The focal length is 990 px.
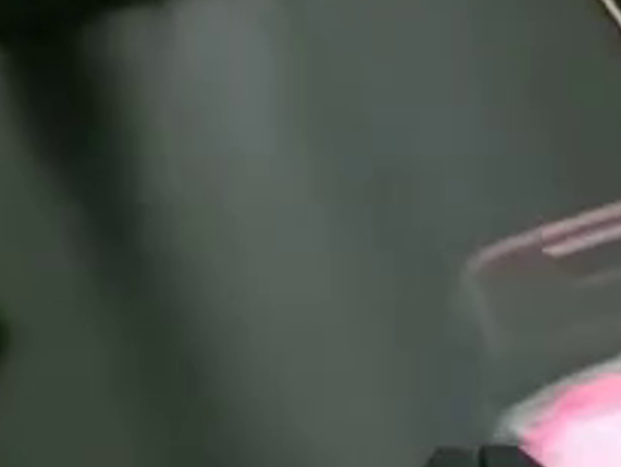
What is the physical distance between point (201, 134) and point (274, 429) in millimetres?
203

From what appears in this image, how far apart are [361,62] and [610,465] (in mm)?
331

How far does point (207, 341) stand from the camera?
0.486m

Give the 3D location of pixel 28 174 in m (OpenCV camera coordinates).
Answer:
(-0.160, -0.033, 0.581)

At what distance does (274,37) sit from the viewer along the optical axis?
2.071ft

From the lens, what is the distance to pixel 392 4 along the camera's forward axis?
25.05 inches

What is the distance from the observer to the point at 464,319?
1.548 ft

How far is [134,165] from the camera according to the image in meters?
0.573

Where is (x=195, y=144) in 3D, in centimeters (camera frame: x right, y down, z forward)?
(-6.5, -5.0, 57.7)

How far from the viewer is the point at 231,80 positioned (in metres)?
0.609

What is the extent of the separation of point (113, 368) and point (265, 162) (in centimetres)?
14.9

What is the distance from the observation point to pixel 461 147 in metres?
0.547

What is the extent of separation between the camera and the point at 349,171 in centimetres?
54.6

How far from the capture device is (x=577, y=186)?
51.7cm

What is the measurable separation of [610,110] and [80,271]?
0.304 m

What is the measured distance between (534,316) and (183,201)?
0.667 feet

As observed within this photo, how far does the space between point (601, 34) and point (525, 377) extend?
0.247 m

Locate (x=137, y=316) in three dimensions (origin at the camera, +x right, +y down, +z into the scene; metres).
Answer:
(-0.086, 0.043, 0.502)
